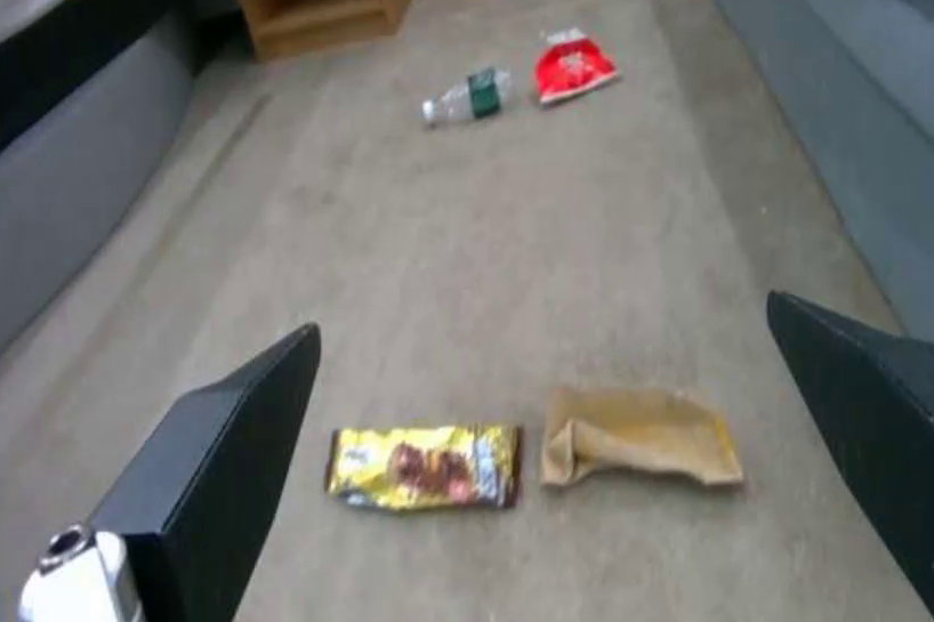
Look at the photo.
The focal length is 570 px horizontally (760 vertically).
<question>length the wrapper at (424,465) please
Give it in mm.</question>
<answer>around 198 millimetres</answer>
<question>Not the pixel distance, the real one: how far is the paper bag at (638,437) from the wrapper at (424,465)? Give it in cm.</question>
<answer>around 21.4 centimetres</answer>
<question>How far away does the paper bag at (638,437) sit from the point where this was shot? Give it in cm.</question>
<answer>around 51.2 centimetres</answer>
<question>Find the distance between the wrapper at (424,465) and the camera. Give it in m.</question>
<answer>around 0.572 metres</answer>
